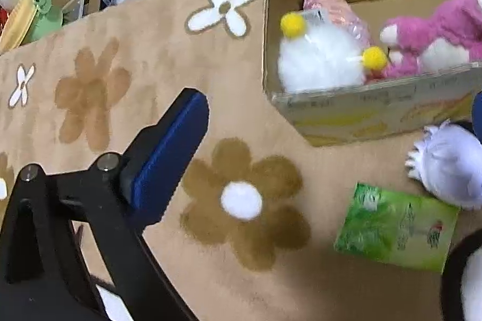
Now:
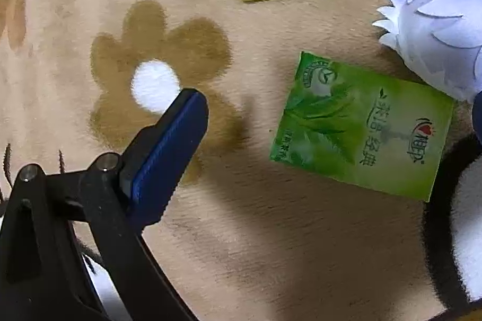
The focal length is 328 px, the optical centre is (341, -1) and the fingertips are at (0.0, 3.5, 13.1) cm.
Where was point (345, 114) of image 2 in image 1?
[386, 220]
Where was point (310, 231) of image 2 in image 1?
[358, 295]
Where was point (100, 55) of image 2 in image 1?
[191, 174]
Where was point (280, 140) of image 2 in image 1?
[342, 237]
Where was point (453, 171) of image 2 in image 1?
[462, 257]
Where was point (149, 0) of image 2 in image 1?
[235, 139]
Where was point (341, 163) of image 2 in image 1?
[383, 250]
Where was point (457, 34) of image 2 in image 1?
[457, 169]
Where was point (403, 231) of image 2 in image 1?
[423, 292]
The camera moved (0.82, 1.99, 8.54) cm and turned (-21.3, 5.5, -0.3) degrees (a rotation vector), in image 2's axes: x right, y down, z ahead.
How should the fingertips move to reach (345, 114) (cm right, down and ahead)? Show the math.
Same point in image 1: (386, 220)
Lens distortion: too large to triangulate
Estimated depth: about 13.3 cm
Right of the camera: about 0.2 cm
Down from the camera: about 4.9 cm
From the fingertips = (right, down, depth) - fingertips = (0.2, 4.9, 13.3) - (0.0, 3.5, 13.1) = (0.2, 1.4, 0.2) cm
Would the fingertips close on that exact spot? maybe
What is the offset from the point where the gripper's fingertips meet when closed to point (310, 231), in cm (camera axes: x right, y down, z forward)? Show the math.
Same point in image 1: (358, 295)
Lens distortion: too large to triangulate
Estimated depth: about 14.1 cm
Right of the camera: about -1.6 cm
Down from the camera: about 12.3 cm
From the fingertips = (right, down, depth) - fingertips = (-1.6, 12.3, 14.1) - (0.0, 3.5, 13.1) = (-1.6, 8.8, 1.0) cm
Would the fingertips close on that exact spot? no
